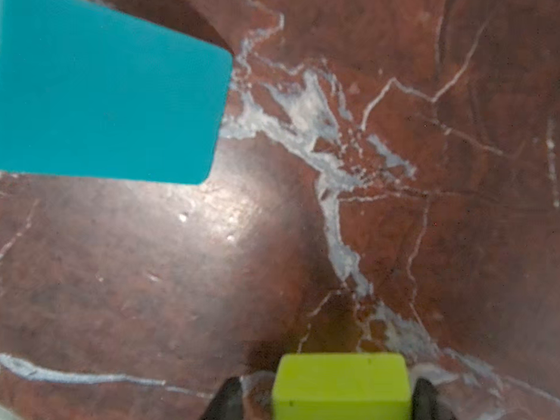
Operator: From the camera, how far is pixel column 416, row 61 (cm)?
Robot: approximately 8.2 cm
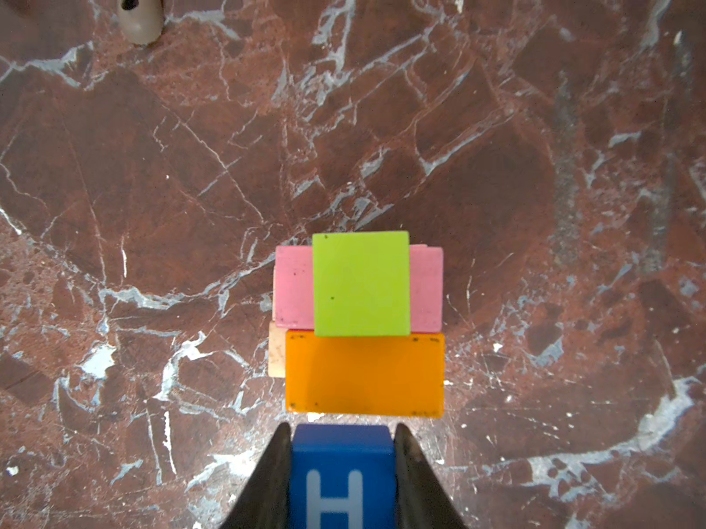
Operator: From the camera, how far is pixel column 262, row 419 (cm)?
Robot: approximately 15.4 cm
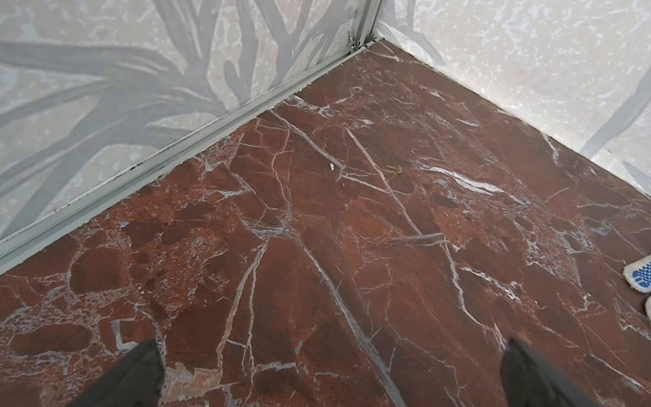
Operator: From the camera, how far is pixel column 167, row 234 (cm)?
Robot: approximately 27.1 cm
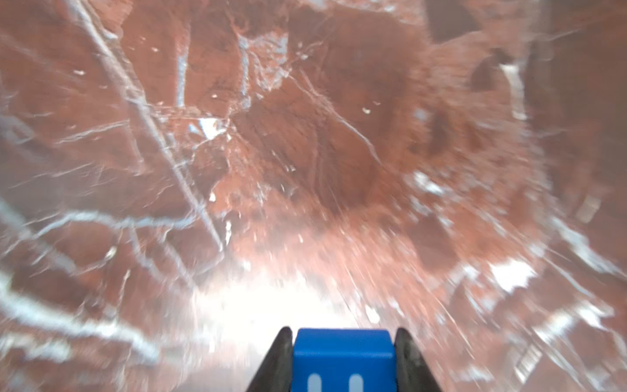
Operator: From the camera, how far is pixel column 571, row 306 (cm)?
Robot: approximately 15.5 cm
